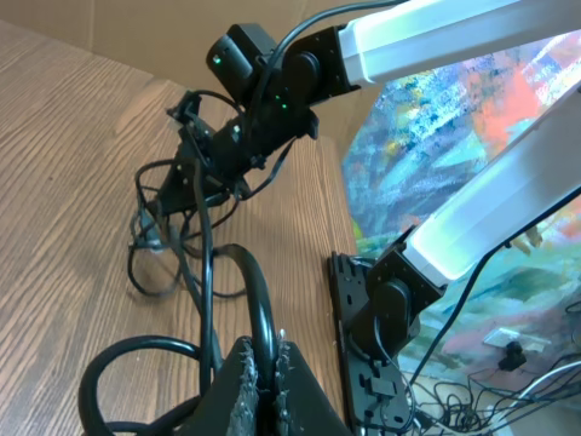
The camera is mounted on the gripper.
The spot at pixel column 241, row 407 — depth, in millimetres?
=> 62 millimetres or so.
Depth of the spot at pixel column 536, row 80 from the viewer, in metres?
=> Approximately 0.845 metres.
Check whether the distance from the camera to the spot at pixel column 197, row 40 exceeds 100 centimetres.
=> No.
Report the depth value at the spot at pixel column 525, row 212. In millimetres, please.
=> 318 millimetres.
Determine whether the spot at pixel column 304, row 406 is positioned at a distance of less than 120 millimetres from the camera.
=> Yes.
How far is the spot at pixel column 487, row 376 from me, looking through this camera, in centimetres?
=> 160.3 centimetres, roughly.
